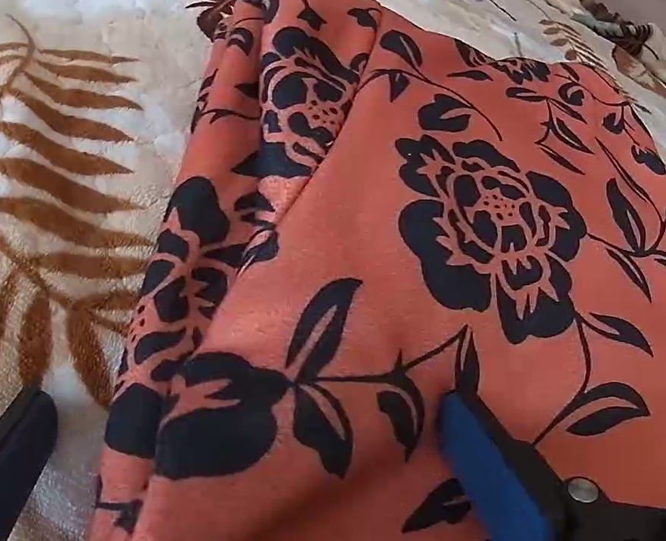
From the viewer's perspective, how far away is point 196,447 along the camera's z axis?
6.7cm

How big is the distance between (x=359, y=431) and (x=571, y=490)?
0.044m

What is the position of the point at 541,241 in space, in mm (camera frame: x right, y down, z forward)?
(66, -8, 134)

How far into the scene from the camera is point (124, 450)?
7.7 centimetres

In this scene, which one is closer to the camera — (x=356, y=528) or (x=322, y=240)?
(x=356, y=528)

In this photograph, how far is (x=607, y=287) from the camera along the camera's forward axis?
134 mm

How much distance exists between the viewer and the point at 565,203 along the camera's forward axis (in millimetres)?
148

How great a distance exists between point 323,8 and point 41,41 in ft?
0.425

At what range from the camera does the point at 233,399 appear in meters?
0.076

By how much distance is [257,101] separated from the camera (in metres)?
0.139

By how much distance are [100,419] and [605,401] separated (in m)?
0.138

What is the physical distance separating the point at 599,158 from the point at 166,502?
0.663 ft

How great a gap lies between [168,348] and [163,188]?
0.240ft

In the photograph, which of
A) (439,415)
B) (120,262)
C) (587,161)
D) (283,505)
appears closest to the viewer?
(283,505)

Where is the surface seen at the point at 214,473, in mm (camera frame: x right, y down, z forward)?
(-17, 32, 65)

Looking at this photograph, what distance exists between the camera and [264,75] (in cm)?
12.9

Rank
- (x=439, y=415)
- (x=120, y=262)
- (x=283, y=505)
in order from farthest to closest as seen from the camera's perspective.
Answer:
(x=120, y=262), (x=439, y=415), (x=283, y=505)

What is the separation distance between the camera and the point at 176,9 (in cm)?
21.2

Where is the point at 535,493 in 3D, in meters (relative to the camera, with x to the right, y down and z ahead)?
(0.039, 0.040, 0.072)

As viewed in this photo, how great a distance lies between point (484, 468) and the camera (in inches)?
3.37

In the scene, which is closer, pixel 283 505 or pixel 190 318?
pixel 283 505

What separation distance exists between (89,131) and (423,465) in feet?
0.496

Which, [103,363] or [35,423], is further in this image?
[103,363]
